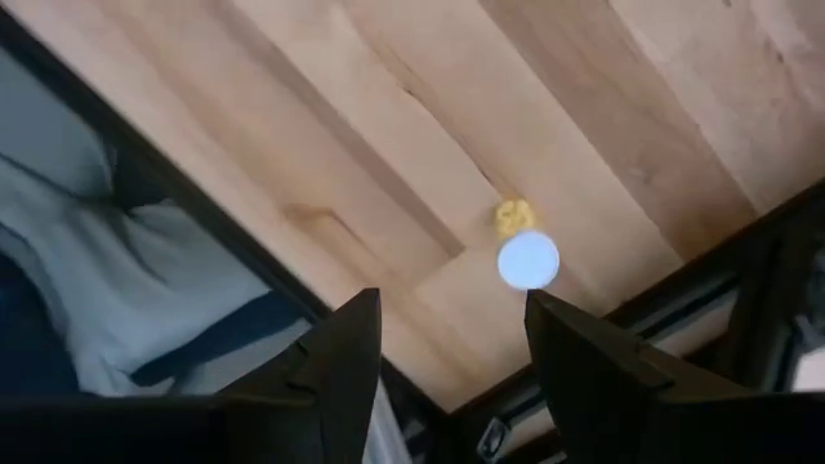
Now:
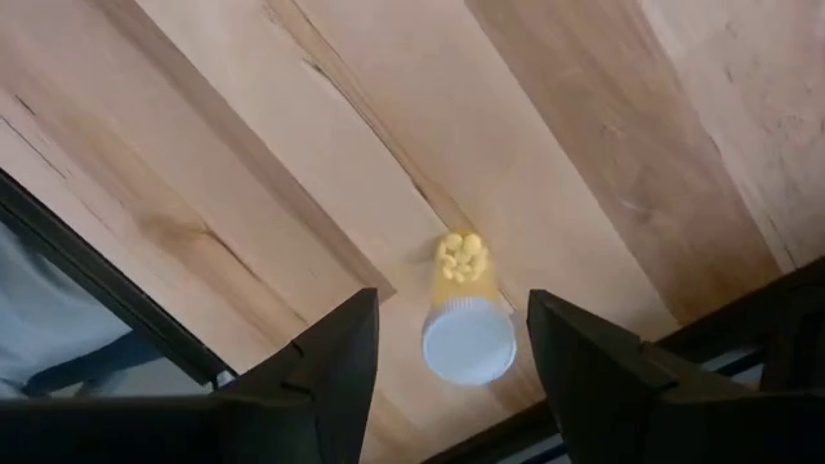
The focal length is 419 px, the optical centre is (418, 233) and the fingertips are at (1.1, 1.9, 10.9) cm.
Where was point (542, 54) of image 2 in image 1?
[561, 69]
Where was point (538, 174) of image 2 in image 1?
[566, 153]
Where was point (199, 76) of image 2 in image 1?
[327, 103]
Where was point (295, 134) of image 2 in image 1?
[394, 139]
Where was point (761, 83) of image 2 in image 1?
[723, 76]
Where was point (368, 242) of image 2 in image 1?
[444, 213]
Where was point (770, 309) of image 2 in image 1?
[748, 242]
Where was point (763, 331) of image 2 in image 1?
[743, 258]
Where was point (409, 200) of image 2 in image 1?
[474, 179]
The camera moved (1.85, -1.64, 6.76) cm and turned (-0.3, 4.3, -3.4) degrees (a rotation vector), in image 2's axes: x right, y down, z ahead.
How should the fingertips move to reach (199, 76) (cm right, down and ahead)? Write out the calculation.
In image 1: (327, 103)
Lens distortion: small
Without the rotation = (327, 103) rotated by (0.3, -4.3, 3.4) degrees = (301, 92)
Parallax in x = 301 - 199 = 102 px
Pixels from centre = 301 - 418 = -117 px
Depth = (focal length · move right - pixels from centre · move ahead) / parallax = (419 · 1.85 - (-117) · 6.76) / 102 = (775.15 - (-790.92)) / 102 = 1566.07 / 102 = 15.4 cm
Right of the camera ≈ -8.2 cm
Down from the camera ≈ -5.8 cm
Offset = (right, down, depth) - fingertips = (-8.2, -5.8, 15.4) - (1.1, 1.9, 10.9) = (-9.3, -7.7, 4.5) cm
Would the fingertips close on that exact spot? no
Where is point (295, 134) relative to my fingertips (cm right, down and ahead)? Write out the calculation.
In image 1: (394, 139)
Lens distortion: small
Without the rotation = (394, 139) rotated by (0.3, -4.3, 3.4) degrees = (368, 134)
Parallax in x = 368 - 295 = 73 px
Pixels from centre = 368 - 418 = -50 px
Depth = (focal length · move right - pixels from centre · move ahead) / parallax = (419 · 1.85 - (-50) · 6.76) / 73 = (775.15 - (-338)) / 73 = 1113.15 / 73 = 15.2 cm
Right of the camera = (x - centre x) · depth / focal length = (295 - 418) · 15.2 / 419 = -4.5 cm
Down from the camera = (y - centre y) · depth / focal length = (134 - 233) · 15.2 / 419 = -3.6 cm
Offset = (right, down, depth) - fingertips = (-4.5, -3.6, 15.2) - (1.1, 1.9, 10.9) = (-5.6, -5.5, 4.3) cm
Would the fingertips close on that exact spot? no
